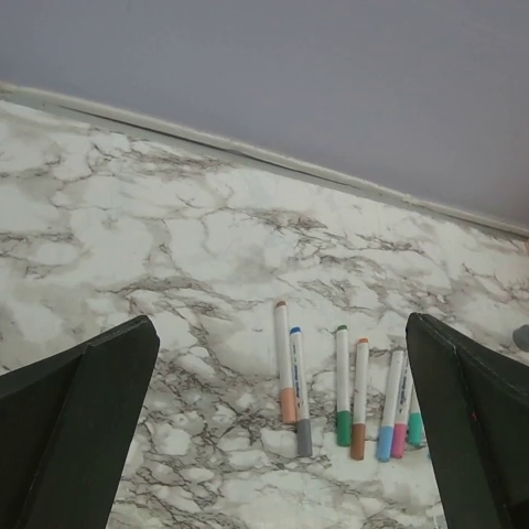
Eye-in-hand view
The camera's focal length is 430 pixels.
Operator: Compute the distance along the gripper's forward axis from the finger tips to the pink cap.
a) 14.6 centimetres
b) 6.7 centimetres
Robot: b)
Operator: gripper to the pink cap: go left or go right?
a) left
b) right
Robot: b)
